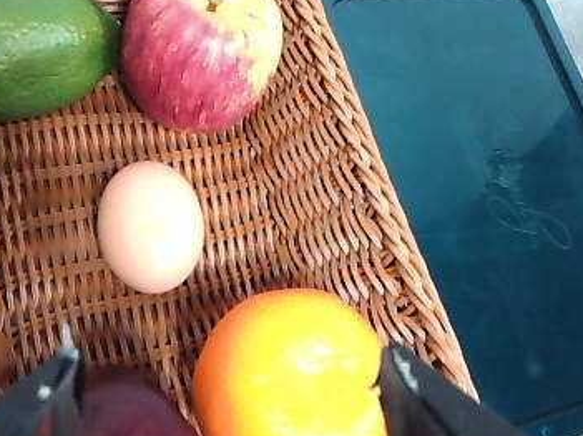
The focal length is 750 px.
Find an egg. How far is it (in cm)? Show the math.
Pixel: (148, 222)
Endpoints: (151, 161), (151, 292)
Size in pixels = 292 − 161 = 131 px
Real size ≈ 5.6 cm
Depth = focal length × real size ÷ size in pixels = 750 × 5.6 ÷ 131 = 32.1 cm
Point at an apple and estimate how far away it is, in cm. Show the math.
Pixel: (201, 35)
Endpoints: (124, 23), (274, 68)
Size in pixels = √((274 − 124)² + (68 − 23)²) = 157 px
Real size ≈ 6.7 cm
Depth = focal length × real size ÷ size in pixels = 750 × 6.7 ÷ 157 = 32.0 cm
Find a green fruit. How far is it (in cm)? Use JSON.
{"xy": [15, 48], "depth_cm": 30.4}
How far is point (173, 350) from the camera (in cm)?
32.5
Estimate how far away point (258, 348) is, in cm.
27.9
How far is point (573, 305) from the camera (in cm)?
40.1
